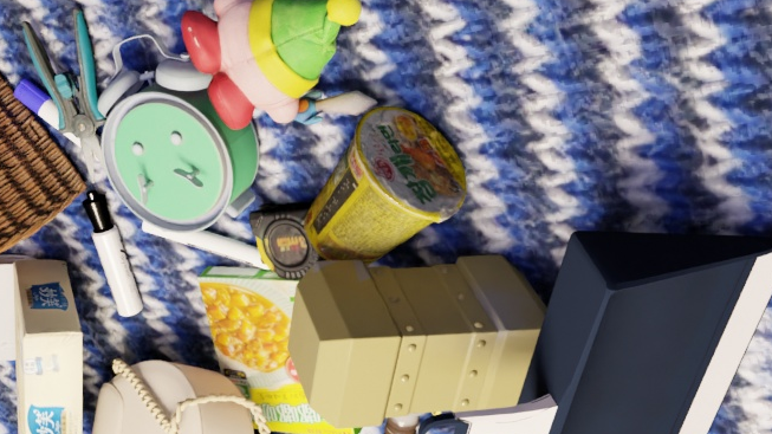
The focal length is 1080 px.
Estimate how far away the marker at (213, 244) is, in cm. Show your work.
Edge pixels: (141, 228), (270, 268)
Physical span across the view ≈ 12.1 cm
Apparent span = √((270 - 141)² + (268 - 228)²) = 135 px
Depth = focal length · physical span / apparent span = 1080 · 12.1 / 135 = 96.8 cm
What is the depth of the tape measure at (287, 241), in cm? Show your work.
Edge pixels: (285, 204), (285, 278)
Physical span across the view ≈ 6.4 cm
Apparent span = 278 - 204 = 74 px
Depth = focal length · physical span / apparent span = 1080 · 6.4 / 74 = 93.4 cm
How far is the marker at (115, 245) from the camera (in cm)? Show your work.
Edge pixels: (90, 190), (133, 316)
Physical span across the view ≈ 12.6 cm
Apparent span = √((133 - 90)² + (316 - 190)²) = 133 px
Depth = focal length · physical span / apparent span = 1080 · 12.6 / 133 = 102.3 cm
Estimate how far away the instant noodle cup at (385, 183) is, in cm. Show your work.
Edge pixels: (316, 196), (466, 195)
Physical span across the view ≈ 11.6 cm
Apparent span = √((466 - 316)² + (196 - 195)²) = 150 px
Depth = focal length · physical span / apparent span = 1080 · 11.6 / 150 = 83.5 cm
